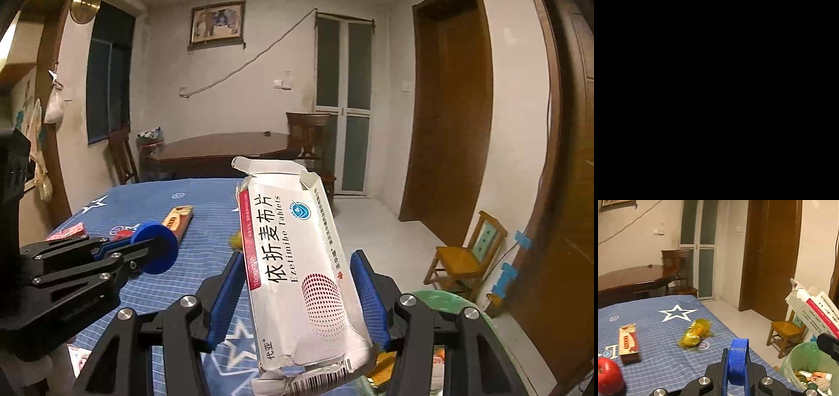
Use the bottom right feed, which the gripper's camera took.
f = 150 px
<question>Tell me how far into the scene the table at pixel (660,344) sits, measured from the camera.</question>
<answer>The table at pixel (660,344) has a depth from the camera of 0.37 m.</answer>
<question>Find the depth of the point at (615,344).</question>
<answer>From where the picture was taken, the point at (615,344) is about 0.34 m away.</answer>
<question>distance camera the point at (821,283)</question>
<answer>Seen from the camera, the point at (821,283) lies at a depth of 1.11 m.</answer>
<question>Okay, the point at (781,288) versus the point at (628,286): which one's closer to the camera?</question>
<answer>Between the point at (781,288) and the point at (628,286), the one that comes first in depth is the point at (628,286).</answer>
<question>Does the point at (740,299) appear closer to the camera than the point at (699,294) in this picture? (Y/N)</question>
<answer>Y</answer>
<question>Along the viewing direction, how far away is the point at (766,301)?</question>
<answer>The distance from the camera to the point at (766,301) is 2.06 m.</answer>
